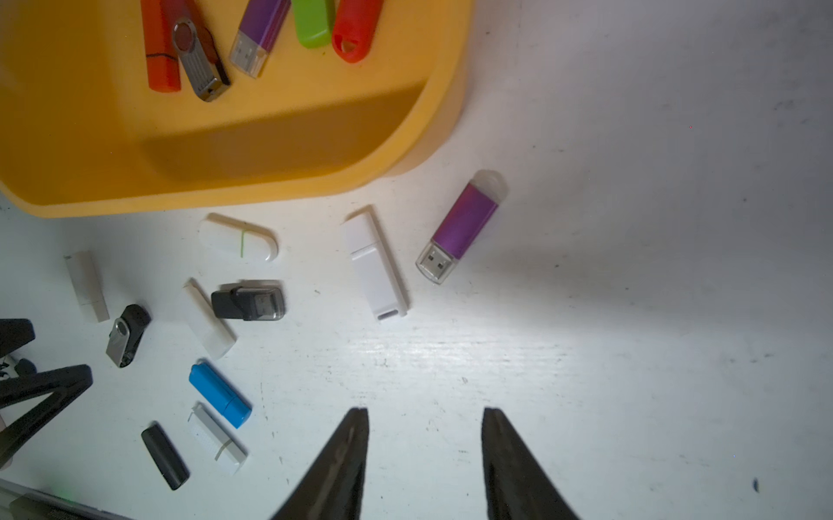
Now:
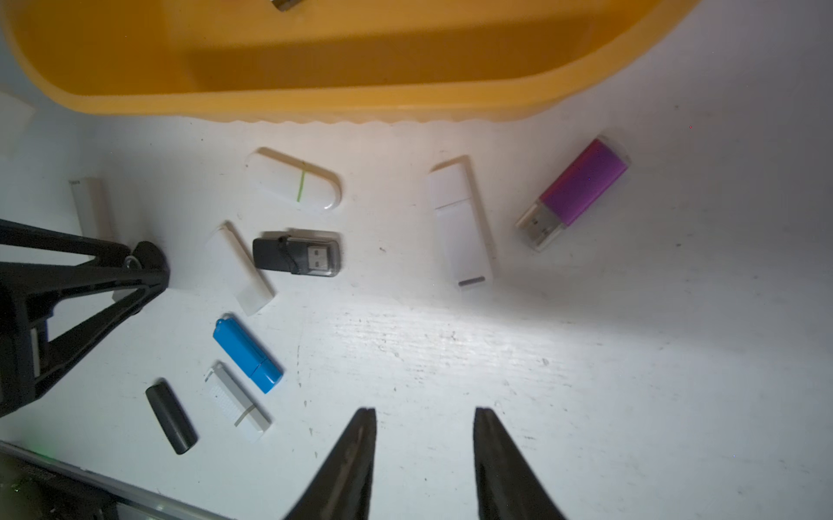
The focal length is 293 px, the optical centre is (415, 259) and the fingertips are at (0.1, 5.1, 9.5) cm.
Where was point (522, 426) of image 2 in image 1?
[455, 440]
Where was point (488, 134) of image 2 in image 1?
[387, 185]
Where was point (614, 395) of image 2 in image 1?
[528, 406]
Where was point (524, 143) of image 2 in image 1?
[416, 189]
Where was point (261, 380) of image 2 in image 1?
[232, 416]
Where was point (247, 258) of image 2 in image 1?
[209, 309]
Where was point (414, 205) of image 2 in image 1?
[337, 251]
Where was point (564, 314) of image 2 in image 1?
[473, 336]
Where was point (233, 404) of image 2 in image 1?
[211, 441]
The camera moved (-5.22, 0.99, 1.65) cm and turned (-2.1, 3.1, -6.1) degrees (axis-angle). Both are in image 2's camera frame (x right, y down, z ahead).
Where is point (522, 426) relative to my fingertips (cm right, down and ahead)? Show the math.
In image 1: (455, 440)
Lens distortion: small
With the camera's turn undone = (455, 440) rotated by (2.1, -3.1, 6.1) degrees = (420, 427)
Disparity in x = 420 - 522 = -102 px
Pixels from centre = 420 - 415 = 5 px
Depth = (focal length * move right - pixels from centre * move ahead) / disparity = (293 * (-5.22) - 5 * 1.65) / (-102) = (-1529.46 - 8.25) / (-102) = -1537.71 / (-102) = 15.1 cm
Right of the camera: about 5.5 cm
Down from the camera: about 8.1 cm
From the fingertips = (right, down, depth) - fingertips = (5.5, 8.1, 15.1) - (0.1, 5.1, 9.5) = (5.4, 3.0, 5.6) cm
If I closed now, would that point be between the fingertips? no
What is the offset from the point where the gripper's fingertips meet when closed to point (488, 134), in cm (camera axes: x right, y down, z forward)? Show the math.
In image 1: (387, 185)
Lens distortion: small
With the camera's turn undone = (387, 185) rotated by (2.1, -3.1, 6.1) degrees = (379, 170)
Disparity in x = 379 - 488 = -109 px
Pixels from centre = 379 - 415 = -36 px
Depth = (focal length * move right - pixels from centre * move ahead) / disparity = (293 * (-5.22) - (-36) * 1.65) / (-109) = (-1529.46 - (-59.4)) / (-109) = -1470.06 / (-109) = 13.5 cm
Right of the camera: about 3.4 cm
Down from the camera: about -5.4 cm
From the fingertips = (right, down, depth) - fingertips = (3.4, -5.4, 13.5) - (0.1, 5.1, 9.5) = (3.3, -10.5, 4.0) cm
If I closed now, would that point be between the fingertips? no
